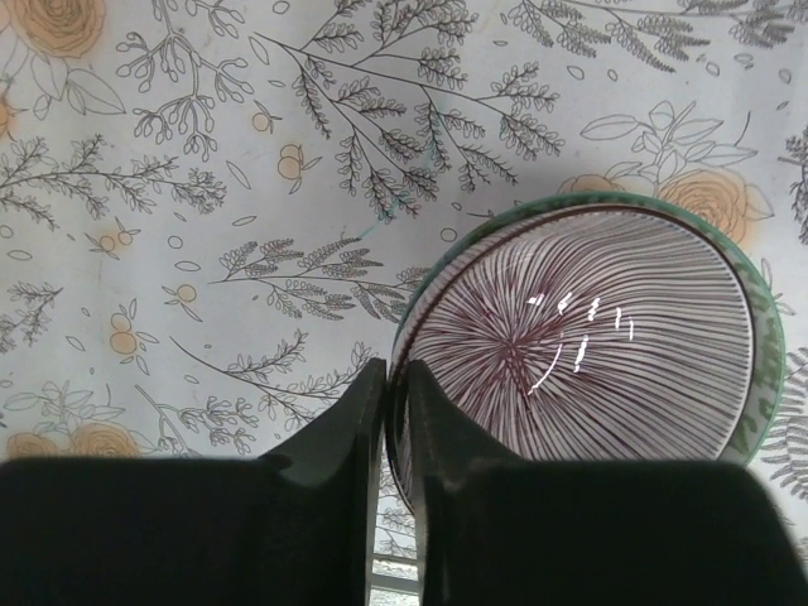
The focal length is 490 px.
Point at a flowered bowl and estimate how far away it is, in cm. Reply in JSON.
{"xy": [594, 325], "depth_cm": 16.5}
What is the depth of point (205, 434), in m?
0.237
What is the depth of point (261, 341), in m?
0.220
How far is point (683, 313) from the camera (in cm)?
15.3
